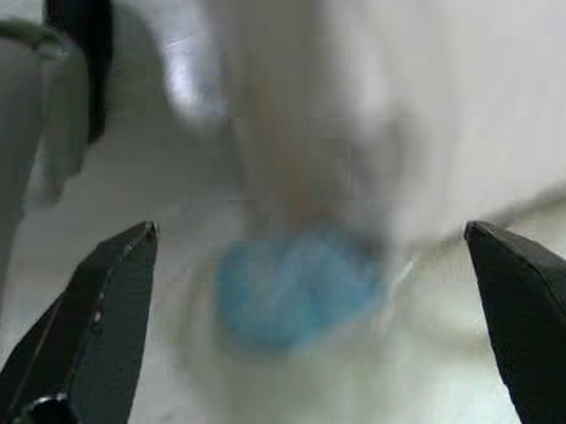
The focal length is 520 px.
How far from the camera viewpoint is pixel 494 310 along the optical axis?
4.06 inches

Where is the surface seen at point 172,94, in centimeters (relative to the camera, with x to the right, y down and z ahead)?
(-12.1, -12.9, 55.7)

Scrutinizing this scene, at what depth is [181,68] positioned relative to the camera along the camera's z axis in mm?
551

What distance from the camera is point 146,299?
104mm

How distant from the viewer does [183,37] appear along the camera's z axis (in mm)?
550

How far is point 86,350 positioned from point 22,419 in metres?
0.012

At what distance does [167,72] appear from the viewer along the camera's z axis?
554 millimetres

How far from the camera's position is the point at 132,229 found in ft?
0.350

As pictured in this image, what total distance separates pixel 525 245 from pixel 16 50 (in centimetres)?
16.8

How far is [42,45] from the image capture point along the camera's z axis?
0.641 feet

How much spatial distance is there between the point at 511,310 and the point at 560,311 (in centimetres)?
1.5

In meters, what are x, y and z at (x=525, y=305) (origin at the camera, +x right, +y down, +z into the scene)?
(0.041, 0.016, 0.091)

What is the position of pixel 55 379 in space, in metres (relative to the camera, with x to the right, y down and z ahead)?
(-0.030, 0.022, 0.069)

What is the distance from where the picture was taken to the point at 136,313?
0.096 m

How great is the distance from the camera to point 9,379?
0.070 m
